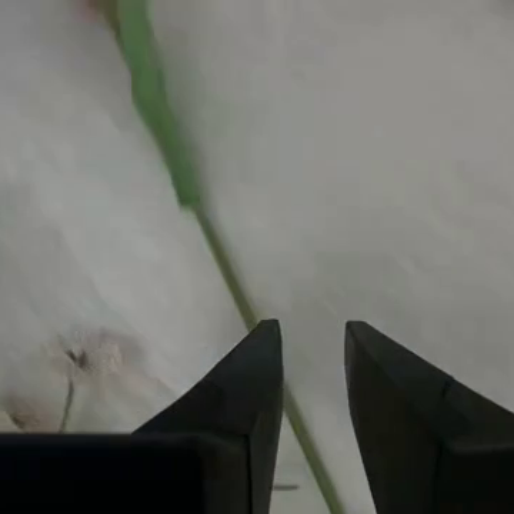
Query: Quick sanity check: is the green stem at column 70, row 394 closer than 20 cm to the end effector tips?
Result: Yes.
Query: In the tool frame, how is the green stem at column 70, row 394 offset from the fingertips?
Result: Left 9.1 cm; down 5.9 cm; forward 5.7 cm.
